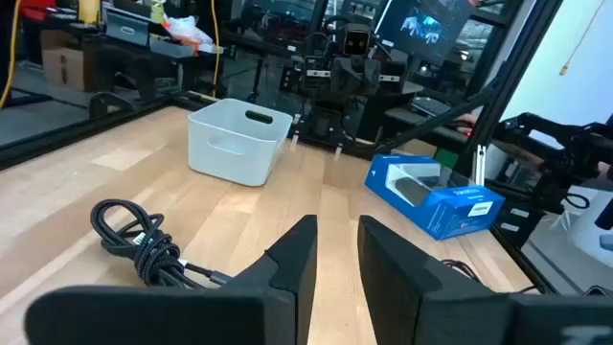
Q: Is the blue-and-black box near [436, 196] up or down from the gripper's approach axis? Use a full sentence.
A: In gripper coordinates, the vertical direction toward the blue-and-black box near [436, 196] is down.
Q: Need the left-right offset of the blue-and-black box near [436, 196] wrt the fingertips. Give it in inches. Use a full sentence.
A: Centering the tool tip on the blue-and-black box near [436, 196] calls for a sideways translation of 7.5 in right.
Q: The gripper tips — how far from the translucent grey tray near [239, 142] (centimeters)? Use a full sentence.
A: The gap from the gripper tips to the translucent grey tray near [239, 142] is around 36.7 cm.
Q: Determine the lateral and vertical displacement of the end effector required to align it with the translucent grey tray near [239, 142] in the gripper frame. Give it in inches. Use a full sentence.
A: To center the translucent grey tray near [239, 142] on the tool axis, the gripper moves 4.4 in left and 2.1 in down.
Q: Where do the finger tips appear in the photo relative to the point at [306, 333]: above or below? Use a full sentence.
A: In the photo, the finger tips are above the point at [306, 333].
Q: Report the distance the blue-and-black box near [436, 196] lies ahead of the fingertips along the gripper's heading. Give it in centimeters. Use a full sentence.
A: Moving straight along its axis, the tool tip reaches the level of the blue-and-black box near [436, 196] after 35.4 cm.
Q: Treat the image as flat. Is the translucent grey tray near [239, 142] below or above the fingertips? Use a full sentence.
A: The translucent grey tray near [239, 142] appears above the fingertips in the image.
